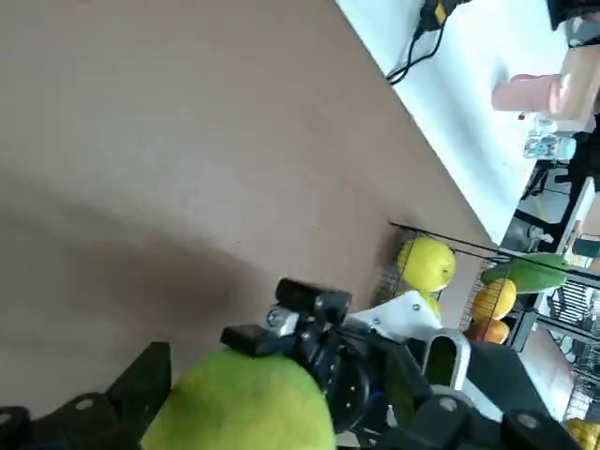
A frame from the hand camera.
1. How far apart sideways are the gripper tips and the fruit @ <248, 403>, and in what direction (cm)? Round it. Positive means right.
-1
